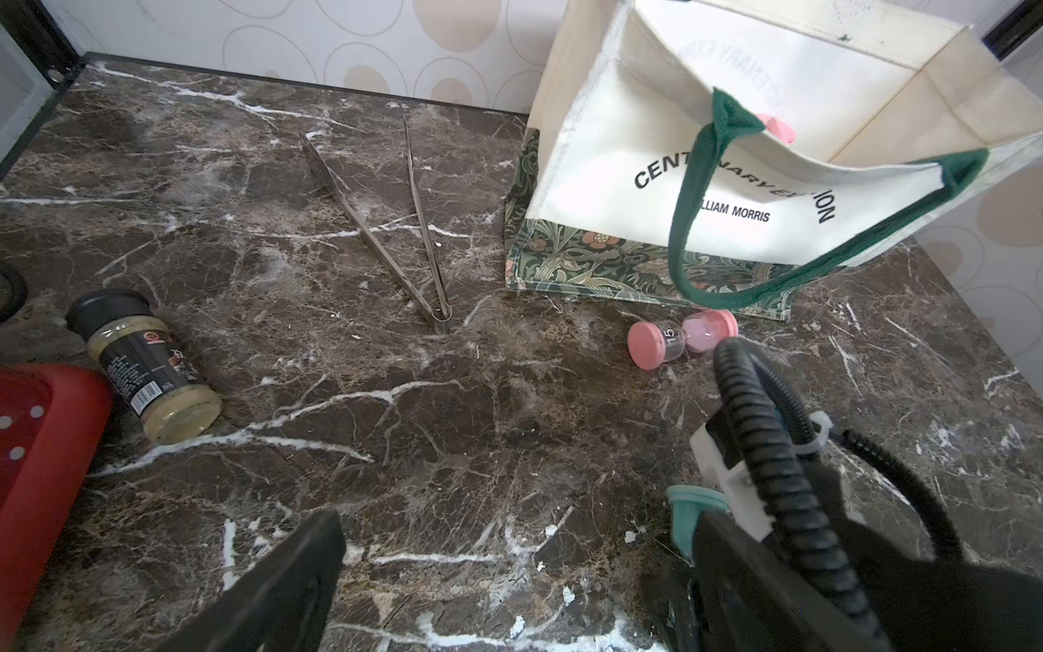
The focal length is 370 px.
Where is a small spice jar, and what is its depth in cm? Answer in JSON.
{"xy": [164, 390], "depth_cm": 23.0}
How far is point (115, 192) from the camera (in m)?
0.324
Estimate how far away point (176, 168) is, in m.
0.349
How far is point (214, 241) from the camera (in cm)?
32.2
